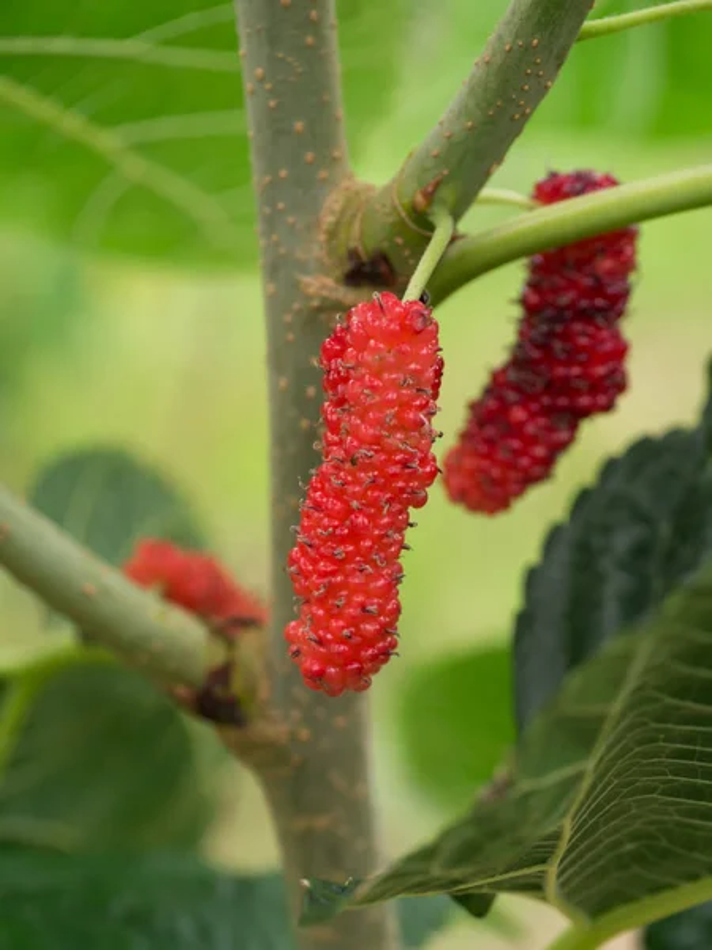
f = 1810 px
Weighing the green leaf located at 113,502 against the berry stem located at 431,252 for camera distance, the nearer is the berry stem.
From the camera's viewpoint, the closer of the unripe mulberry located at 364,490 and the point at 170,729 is the unripe mulberry located at 364,490.
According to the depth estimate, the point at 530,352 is 7.0 inches from the camera.
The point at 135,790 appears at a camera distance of 11.9 inches.
